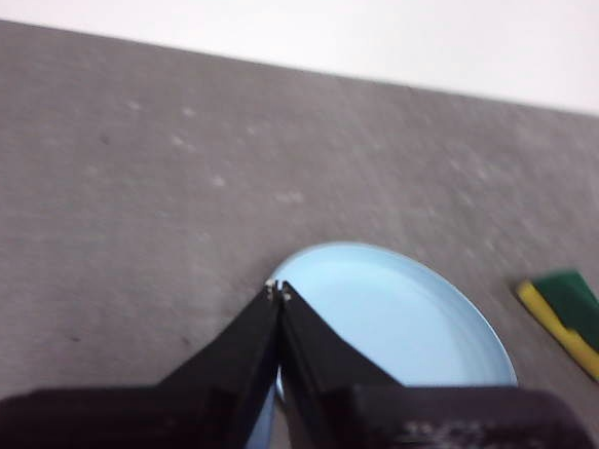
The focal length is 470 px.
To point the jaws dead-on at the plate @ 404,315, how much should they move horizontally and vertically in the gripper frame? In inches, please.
Right 4.3 inches, down 6.3 inches
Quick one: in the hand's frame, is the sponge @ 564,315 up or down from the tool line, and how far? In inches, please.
Down 7.0 inches
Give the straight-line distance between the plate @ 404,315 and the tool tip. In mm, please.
298 millimeters
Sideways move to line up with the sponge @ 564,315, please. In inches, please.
Right 10.4 inches
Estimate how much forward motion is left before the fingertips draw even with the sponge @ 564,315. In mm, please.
253 millimeters
